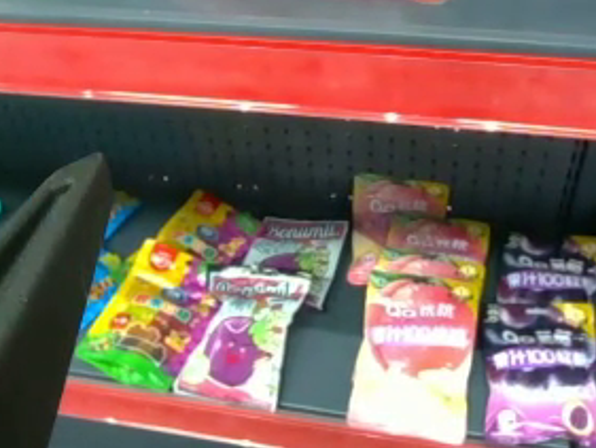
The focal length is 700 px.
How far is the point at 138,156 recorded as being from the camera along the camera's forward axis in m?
0.888

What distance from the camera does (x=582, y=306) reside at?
0.695m

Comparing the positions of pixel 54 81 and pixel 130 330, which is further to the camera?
pixel 130 330

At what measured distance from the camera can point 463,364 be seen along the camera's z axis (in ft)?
2.169

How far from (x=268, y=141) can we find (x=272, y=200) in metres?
0.088

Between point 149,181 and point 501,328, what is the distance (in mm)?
479

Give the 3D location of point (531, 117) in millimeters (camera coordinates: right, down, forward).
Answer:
(122, -55, 354)

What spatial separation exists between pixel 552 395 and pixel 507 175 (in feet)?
0.832

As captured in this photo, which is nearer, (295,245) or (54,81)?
(54,81)

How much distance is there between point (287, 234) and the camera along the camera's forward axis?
0.804m

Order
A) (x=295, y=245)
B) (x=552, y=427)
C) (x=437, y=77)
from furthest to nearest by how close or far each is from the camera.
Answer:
(x=295, y=245) > (x=552, y=427) > (x=437, y=77)

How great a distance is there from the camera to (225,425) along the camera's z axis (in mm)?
677

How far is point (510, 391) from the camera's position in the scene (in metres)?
0.645

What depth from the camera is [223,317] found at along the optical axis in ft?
2.345

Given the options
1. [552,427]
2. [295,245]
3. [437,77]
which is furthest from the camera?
[295,245]

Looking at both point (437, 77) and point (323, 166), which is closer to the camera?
point (437, 77)

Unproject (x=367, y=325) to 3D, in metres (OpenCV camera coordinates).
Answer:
(0.071, 0.101, 0.692)

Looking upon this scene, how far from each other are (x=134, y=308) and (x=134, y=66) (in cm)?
39.2

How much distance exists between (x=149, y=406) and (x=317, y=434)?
0.168 metres

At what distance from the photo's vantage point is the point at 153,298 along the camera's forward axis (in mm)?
748

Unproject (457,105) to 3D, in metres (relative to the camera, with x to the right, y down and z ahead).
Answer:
(0.084, -0.062, 0.361)

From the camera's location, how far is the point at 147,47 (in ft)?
1.281

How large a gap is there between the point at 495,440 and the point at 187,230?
0.408 m
